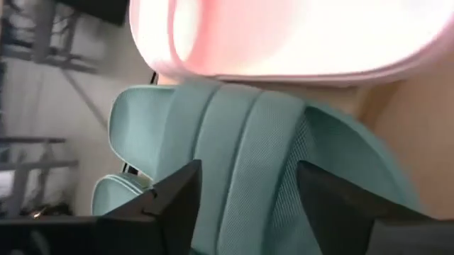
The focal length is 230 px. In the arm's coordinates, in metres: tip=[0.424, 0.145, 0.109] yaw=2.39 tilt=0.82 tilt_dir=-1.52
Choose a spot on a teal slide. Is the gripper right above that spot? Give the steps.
Teal slide: at (284, 156)
Where the gripper would land: (252, 169)
Gap right in the picture ≈ 0.016 m
Gap up in the picture ≈ 0.007 m
Picture right, in the arm's axes = (cos(yaw), sin(yaw)) = (cos(2.39), sin(2.39)) = (-0.731, 0.683)
Picture up, in the arm's axes = (-sin(yaw), cos(yaw)) = (-0.683, -0.731)
Move = gap right · picture right + gap up · picture up = 0.016 · (-0.731, 0.683) + 0.007 · (-0.683, -0.731) = (-0.016, 0.006) m
New position = tip + move = (0.424, 0.145) + (-0.016, 0.006) = (0.408, 0.151) m
Length of the move = √((-0.016)² + 0.006²) = 0.017 m
Lined up (within 0.02 m)? 0.017 < 0.02, so yes
